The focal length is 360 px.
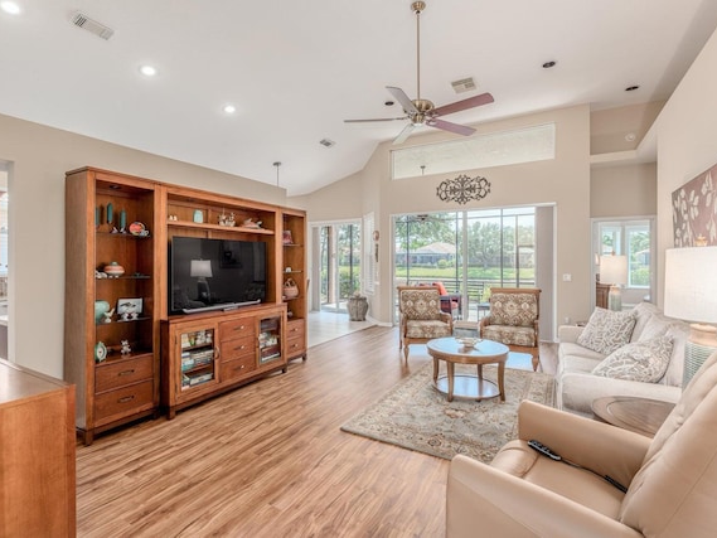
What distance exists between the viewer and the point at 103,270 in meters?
3.13

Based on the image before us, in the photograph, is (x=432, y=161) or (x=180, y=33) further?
(x=432, y=161)

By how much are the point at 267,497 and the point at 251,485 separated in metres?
0.16

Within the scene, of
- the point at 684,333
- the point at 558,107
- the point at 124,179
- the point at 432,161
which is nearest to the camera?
the point at 684,333

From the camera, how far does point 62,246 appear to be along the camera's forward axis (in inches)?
123

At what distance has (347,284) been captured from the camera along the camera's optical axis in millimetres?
9589

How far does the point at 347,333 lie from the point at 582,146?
5.04 metres

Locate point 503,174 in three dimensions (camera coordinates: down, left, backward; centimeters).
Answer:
(-165, -252, -641)

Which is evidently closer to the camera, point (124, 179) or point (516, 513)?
point (516, 513)

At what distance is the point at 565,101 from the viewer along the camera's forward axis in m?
5.69

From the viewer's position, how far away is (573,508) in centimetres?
108

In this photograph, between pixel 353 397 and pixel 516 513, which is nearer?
pixel 516 513

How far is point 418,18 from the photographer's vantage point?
344 centimetres

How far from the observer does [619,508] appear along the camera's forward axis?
1311 millimetres

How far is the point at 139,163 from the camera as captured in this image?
14.2ft

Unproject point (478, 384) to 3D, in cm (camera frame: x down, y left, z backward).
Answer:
(122, -125, -384)

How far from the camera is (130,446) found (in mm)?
2683

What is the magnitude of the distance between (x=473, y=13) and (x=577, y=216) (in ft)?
12.5

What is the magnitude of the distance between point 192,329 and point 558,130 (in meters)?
6.17

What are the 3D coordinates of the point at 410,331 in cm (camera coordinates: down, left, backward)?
(87, -71, -501)

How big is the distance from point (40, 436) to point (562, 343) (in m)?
4.46

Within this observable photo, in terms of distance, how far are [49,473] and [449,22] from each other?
14.5 feet

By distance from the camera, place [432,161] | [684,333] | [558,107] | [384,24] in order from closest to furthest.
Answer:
[684,333], [384,24], [558,107], [432,161]
